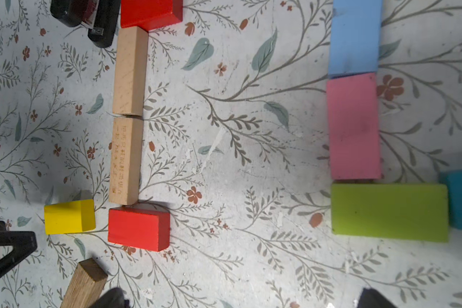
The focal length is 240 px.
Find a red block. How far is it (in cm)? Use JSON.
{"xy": [152, 7], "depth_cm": 21.7}
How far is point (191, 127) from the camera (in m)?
0.216
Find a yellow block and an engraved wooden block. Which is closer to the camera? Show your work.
Yellow block: pixel (70, 217), depth ≈ 25.2 cm
Engraved wooden block: pixel (128, 127), depth ≈ 22.5 cm
Compare the depths: 22.5 < 25.2
Closer: engraved wooden block
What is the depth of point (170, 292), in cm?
21.9
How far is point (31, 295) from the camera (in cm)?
29.6
